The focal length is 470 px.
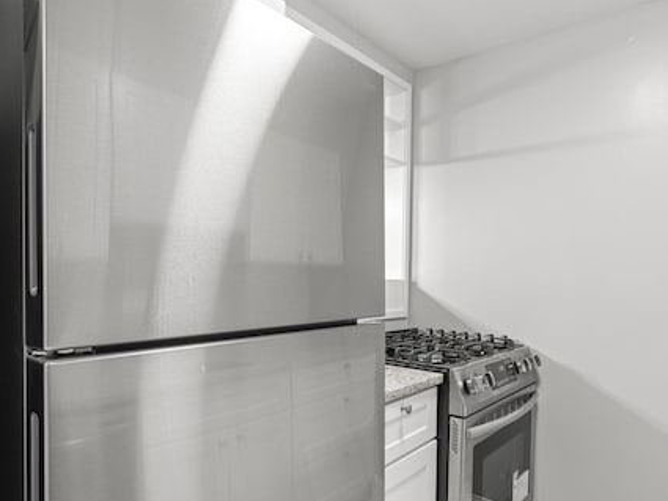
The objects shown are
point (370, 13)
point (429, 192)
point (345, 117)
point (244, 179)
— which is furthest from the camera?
point (429, 192)

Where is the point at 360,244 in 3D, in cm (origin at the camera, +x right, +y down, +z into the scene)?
(7, -1, 115)

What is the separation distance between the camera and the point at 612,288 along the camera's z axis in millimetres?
2094

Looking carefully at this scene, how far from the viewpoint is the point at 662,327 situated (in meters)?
1.95

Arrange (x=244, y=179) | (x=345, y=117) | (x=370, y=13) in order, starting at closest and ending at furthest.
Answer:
(x=244, y=179) < (x=345, y=117) < (x=370, y=13)

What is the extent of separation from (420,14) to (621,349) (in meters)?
1.84

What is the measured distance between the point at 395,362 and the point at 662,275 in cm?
123

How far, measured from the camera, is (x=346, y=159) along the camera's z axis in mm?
1110

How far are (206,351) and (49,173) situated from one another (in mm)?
350

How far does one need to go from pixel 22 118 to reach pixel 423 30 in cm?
219

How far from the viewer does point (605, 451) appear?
2052 millimetres

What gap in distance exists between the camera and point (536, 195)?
2.36 metres

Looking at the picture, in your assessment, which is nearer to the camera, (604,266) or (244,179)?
(244,179)

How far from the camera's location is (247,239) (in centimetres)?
88

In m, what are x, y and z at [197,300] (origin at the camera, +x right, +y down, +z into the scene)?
(-0.23, 0.09, 0.80)

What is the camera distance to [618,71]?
84.4 inches

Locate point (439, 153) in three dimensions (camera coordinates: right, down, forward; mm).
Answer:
(626, -567, 2771)

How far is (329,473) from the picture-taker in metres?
1.03

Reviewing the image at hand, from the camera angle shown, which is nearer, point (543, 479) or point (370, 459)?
point (370, 459)

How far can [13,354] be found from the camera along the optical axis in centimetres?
71

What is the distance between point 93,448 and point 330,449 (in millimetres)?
525

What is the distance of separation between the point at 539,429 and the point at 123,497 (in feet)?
7.00

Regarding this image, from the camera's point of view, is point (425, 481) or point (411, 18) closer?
point (425, 481)
